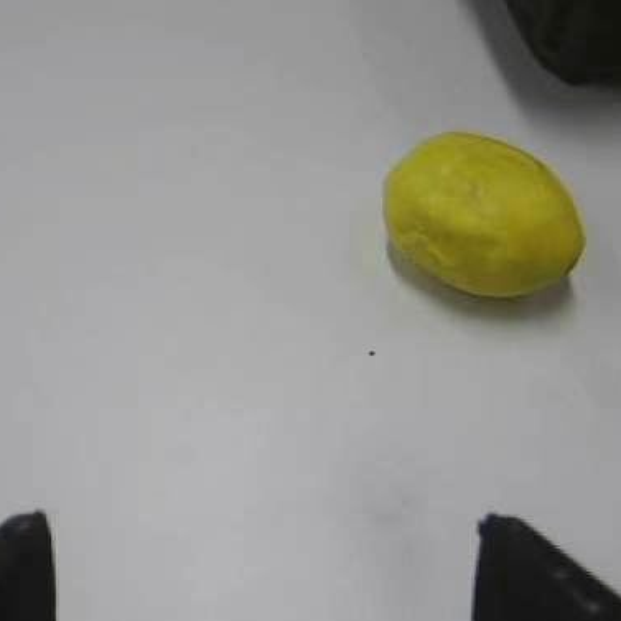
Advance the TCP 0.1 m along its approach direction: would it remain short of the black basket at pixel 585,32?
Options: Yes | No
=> Yes
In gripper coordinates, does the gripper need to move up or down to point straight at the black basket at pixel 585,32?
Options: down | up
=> up
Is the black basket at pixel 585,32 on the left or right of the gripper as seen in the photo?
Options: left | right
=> right
